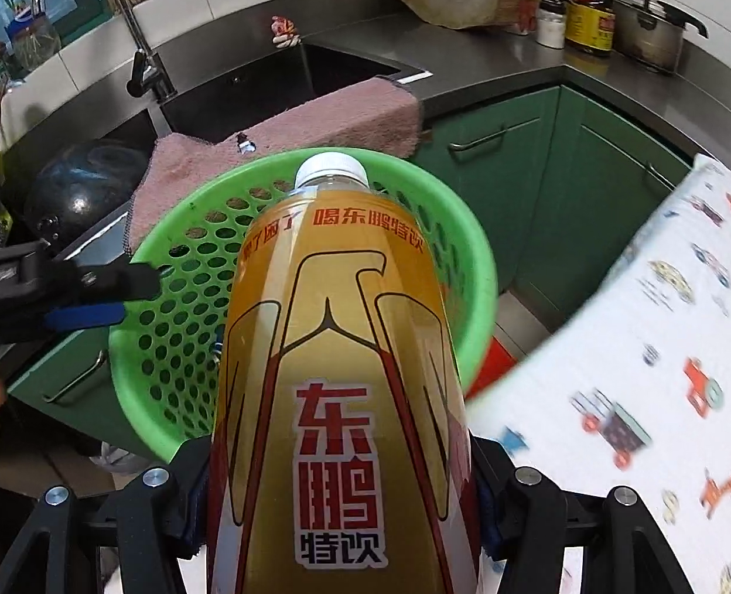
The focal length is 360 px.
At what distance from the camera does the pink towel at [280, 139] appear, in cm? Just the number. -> 36.6
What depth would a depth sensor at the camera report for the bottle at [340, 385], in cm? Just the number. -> 7.5
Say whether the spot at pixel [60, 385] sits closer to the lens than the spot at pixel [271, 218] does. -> Nope
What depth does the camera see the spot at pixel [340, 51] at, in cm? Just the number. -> 54.9
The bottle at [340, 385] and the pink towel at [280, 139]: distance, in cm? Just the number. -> 36.1
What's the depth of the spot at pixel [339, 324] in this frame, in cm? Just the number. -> 8.2
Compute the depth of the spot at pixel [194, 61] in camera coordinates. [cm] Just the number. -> 58.2
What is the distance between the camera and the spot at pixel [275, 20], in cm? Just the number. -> 56.9
